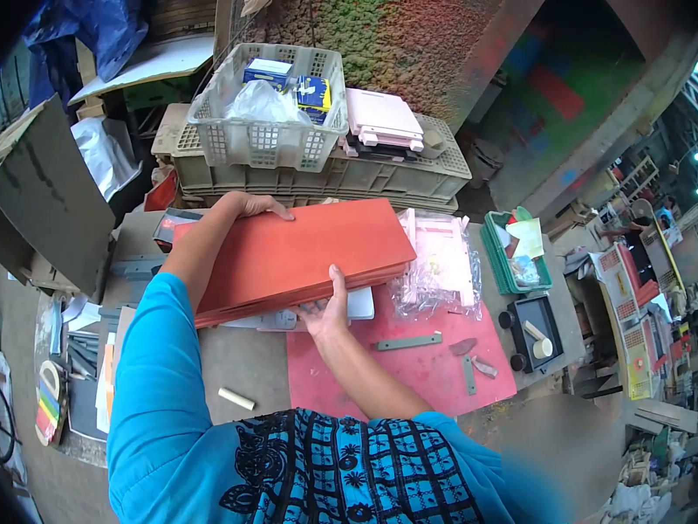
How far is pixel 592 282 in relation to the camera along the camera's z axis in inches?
55.32

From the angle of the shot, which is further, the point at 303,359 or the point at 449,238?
the point at 449,238

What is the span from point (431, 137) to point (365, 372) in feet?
2.500

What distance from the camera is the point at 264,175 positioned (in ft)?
2.469

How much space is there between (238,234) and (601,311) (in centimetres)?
241.8

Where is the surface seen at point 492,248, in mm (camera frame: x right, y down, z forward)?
(465, -47, 787)

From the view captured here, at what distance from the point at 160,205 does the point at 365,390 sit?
41.35 inches

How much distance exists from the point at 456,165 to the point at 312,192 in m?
0.514

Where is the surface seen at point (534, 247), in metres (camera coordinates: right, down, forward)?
(0.624, -0.052, 0.747)

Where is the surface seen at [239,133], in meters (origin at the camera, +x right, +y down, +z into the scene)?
(-0.243, -0.280, 0.503)

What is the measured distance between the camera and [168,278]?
248 millimetres

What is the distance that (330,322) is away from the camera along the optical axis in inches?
15.38

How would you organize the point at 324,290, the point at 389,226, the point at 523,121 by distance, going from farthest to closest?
the point at 523,121
the point at 389,226
the point at 324,290

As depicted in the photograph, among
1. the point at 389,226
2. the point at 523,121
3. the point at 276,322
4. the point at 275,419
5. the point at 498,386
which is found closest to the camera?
the point at 275,419

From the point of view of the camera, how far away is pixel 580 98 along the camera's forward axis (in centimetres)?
108.8

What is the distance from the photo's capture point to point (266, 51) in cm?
64.2

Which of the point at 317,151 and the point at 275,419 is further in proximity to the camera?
the point at 317,151

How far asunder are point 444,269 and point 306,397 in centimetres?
45.6

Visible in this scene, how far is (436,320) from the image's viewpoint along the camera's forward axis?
26.23 inches

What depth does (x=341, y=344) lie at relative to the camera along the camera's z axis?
37.4cm

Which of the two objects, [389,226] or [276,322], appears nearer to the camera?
[276,322]

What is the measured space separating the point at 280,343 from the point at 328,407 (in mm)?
177

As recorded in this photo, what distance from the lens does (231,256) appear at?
0.387 m
